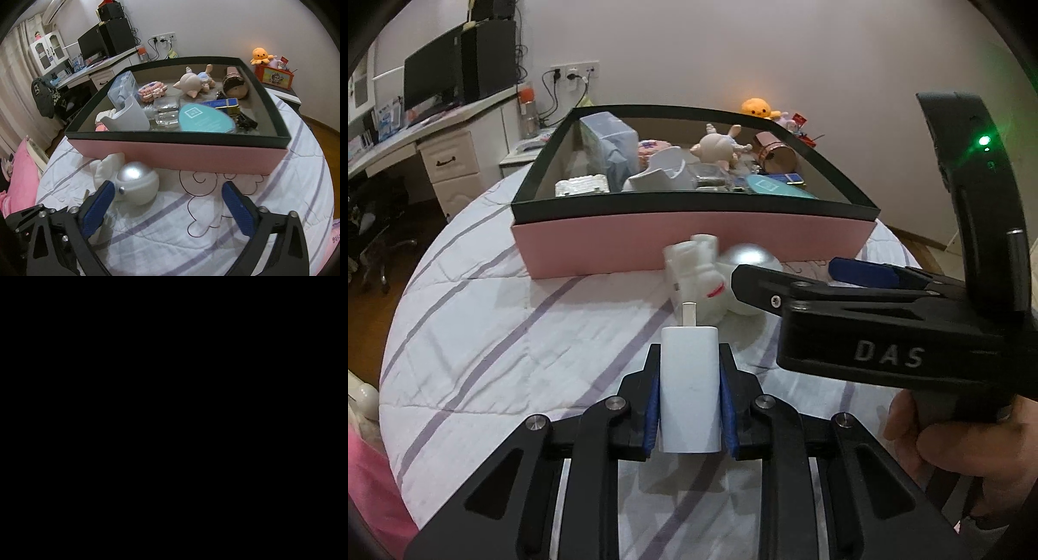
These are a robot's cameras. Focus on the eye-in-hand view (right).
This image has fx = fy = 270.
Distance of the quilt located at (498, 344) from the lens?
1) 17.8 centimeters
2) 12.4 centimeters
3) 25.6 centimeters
2

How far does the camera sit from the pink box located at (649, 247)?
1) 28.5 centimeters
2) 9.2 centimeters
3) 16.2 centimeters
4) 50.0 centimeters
3

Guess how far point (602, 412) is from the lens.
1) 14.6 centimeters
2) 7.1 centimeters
2

